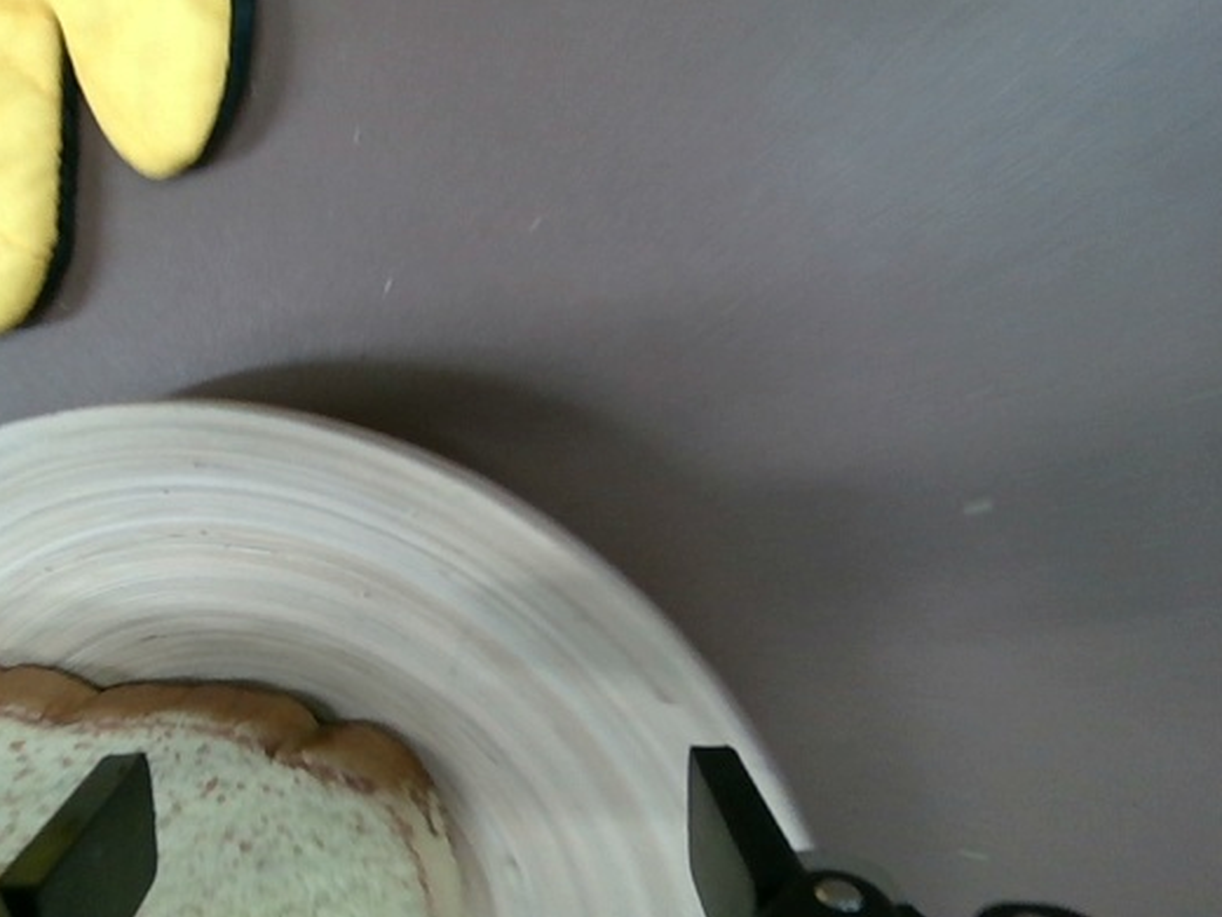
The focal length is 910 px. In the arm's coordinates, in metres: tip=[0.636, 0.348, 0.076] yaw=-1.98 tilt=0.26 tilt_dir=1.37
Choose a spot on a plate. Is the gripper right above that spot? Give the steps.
Plate: pixel (306, 554)
Spot straight below the gripper: (476, 673)
Offset right in the image ~ -0.038 m
Offset up in the image ~ 0.026 m
Image right, in the arm's axes = (cos(yaw), sin(yaw)) = (cos(-1.98), sin(-1.98)) = (-0.398, -0.917)
Image up, in the arm's axes = (-sin(yaw), cos(yaw)) = (0.917, -0.398)
Move = offset right * image right + offset up * image up = -0.038 * (-0.398, -0.917) + 0.026 * (0.917, -0.398) = (0.039, 0.024) m
Goal = tip + move = (0.636, 0.348) + (0.039, 0.024) = (0.675, 0.372) m
Distance to move = sqrt(0.039**2 + 0.024**2) = 0.046 m
Lined up (within 0.02 m)? 0.046 >= 0.02, so no
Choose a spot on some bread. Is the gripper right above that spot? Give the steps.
Bread: pixel (306, 864)
Spot straight below the gripper: (476, 673)
Offset right in the image ~ -0.041 m
Offset up in the image ~ -0.049 m
Image right, in the arm's axes = (cos(yaw), sin(yaw)) = (cos(-1.98), sin(-1.98)) = (-0.398, -0.917)
Image up, in the arm's axes = (-sin(yaw), cos(yaw)) = (0.917, -0.398)
Move = offset right * image right + offset up * image up = -0.041 * (-0.398, -0.917) + (-0.049) * (0.917, -0.398) = (-0.029, 0.057) m
Goal = tip + move = (0.636, 0.348) + (-0.029, 0.057) = (0.607, 0.405) m
Distance to move = sqrt((-0.029)**2 + 0.057**2) = 0.064 m
Lined up (within 0.02 m)? 0.064 >= 0.02, so no
